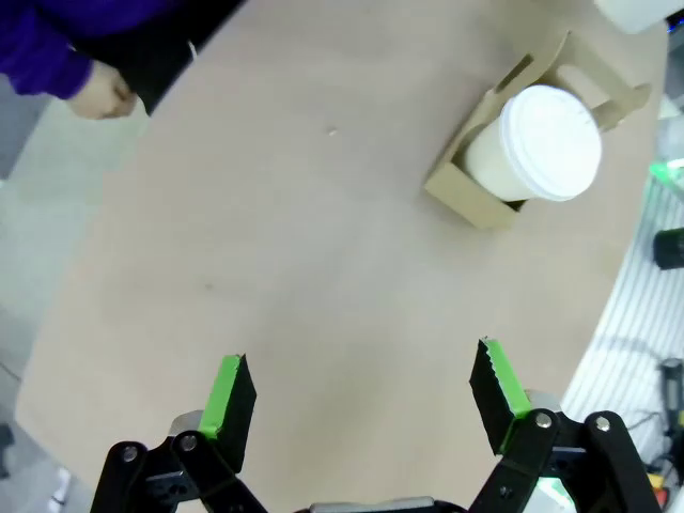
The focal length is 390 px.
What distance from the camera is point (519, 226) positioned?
423mm

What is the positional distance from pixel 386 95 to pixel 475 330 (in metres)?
0.289

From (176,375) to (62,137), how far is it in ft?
5.154

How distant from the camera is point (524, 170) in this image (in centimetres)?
25.3

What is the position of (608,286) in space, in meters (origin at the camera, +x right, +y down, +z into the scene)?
(0.351, 0.033, 0.426)

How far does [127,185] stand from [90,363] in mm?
219

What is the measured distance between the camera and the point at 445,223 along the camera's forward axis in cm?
41.9

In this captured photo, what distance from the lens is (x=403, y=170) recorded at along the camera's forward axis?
0.421 meters

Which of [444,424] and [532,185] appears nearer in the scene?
[532,185]

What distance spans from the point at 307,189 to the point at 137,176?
0.204 m

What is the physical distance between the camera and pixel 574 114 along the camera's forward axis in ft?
0.819

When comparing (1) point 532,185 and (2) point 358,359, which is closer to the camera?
(1) point 532,185

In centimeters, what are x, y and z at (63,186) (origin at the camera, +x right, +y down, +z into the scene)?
(-118.4, -32.2, 132.9)

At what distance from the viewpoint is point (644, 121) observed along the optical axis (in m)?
0.451

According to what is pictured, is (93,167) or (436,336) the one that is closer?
(436,336)

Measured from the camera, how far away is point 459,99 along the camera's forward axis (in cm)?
43.1

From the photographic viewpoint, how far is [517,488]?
0.064m
